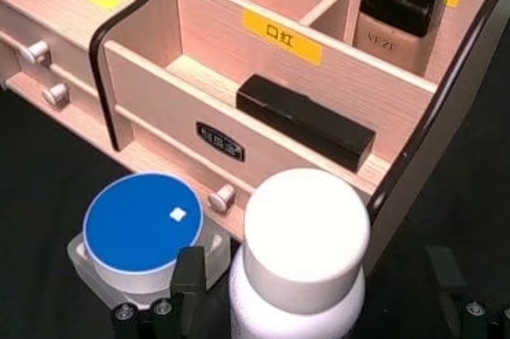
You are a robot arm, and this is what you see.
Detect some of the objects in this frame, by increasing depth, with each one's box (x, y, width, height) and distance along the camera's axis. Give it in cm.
- blue lid jar: [82, 173, 121, 121], 24.3 cm
- black rectangular box: [236, 75, 139, 97], 27.6 cm

